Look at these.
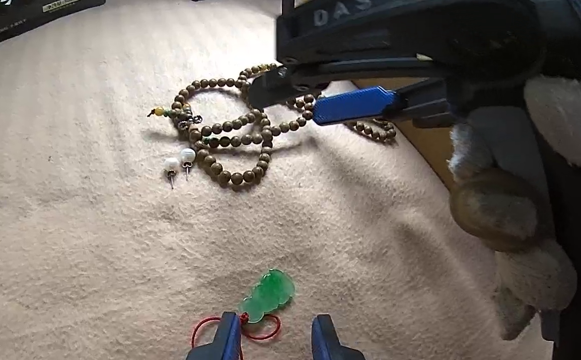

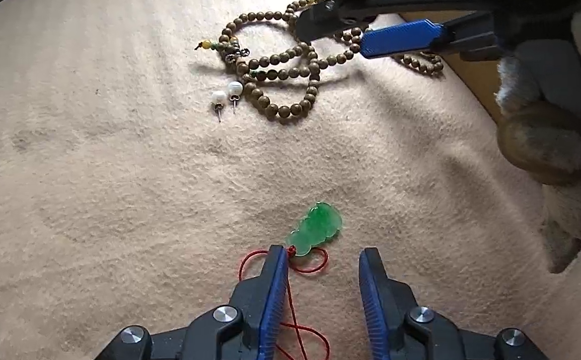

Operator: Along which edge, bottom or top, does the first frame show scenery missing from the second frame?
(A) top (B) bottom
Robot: (A)
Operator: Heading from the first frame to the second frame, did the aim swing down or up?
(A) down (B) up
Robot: (A)
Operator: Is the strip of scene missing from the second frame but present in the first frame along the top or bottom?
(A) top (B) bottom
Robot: (A)
